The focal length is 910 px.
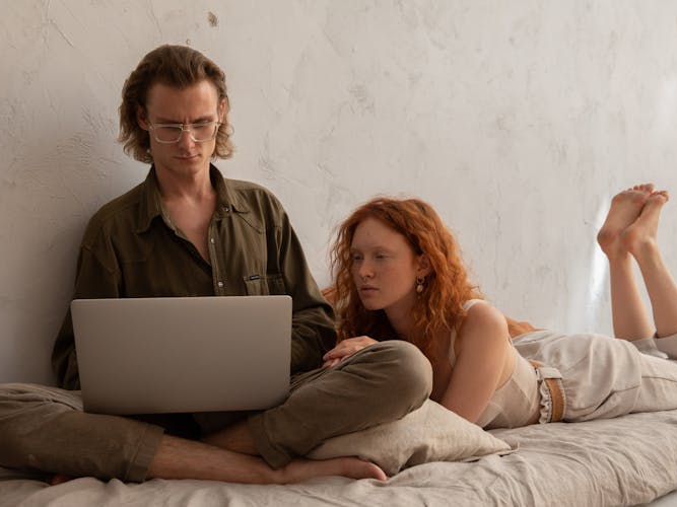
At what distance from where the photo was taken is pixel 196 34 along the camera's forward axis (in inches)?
98.0

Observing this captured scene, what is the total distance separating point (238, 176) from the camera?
8.49 feet

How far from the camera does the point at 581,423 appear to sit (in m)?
2.34

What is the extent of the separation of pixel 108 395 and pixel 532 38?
2.39 m

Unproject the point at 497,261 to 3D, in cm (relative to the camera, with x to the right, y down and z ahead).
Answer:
(59, 3, 336)

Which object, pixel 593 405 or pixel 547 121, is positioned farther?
pixel 547 121

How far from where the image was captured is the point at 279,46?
8.81 ft

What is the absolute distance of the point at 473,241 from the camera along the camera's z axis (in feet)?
10.7

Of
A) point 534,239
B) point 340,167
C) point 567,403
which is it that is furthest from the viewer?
point 534,239

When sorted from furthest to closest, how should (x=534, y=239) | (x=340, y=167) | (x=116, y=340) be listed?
(x=534, y=239) > (x=340, y=167) > (x=116, y=340)

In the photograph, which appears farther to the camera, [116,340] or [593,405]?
[593,405]

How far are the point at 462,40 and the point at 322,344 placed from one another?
1.42 m

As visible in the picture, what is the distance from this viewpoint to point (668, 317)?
2.73 m

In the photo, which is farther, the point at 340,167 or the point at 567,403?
the point at 340,167

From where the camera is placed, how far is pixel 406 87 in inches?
120

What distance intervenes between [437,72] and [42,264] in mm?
1540

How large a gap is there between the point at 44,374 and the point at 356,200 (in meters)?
1.13

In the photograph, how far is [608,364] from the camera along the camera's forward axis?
8.16 ft

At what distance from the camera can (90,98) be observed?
7.60 ft

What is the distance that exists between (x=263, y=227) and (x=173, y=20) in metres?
0.61

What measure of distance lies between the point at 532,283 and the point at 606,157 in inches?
27.6

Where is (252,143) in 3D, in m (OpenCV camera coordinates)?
(-0.25, -0.32, 2.62)

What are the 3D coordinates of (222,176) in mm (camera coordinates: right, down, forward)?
(-299, -198, 2340)
